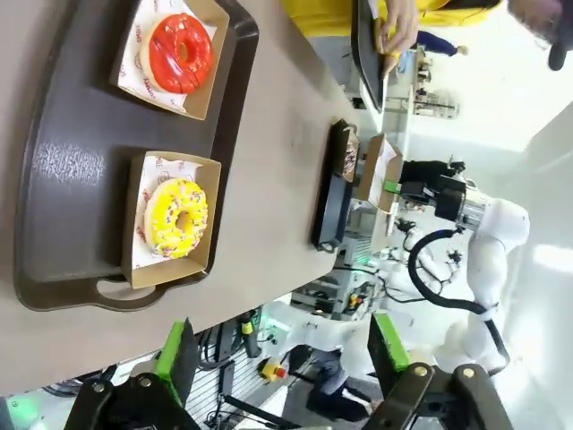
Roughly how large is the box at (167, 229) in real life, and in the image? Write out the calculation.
Physical size ≈ 14.9 cm
Edges: (160, 283), (177, 153)
Size in the image = √((177 - 160)² + (283 - 153)²) = 131 px
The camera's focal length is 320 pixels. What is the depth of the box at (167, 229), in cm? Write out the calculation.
Distance from the camera = focal length · physical size / size in the image = 320 · 14.9 / 131 = 36.4 cm
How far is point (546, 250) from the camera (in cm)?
276.7
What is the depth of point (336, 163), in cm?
92.5
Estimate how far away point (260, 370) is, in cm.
114.6
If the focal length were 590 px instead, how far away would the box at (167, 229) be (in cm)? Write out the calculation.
Distance from the camera = focal length · physical size / size in the image = 590 · 14.9 / 131 = 67.1 cm
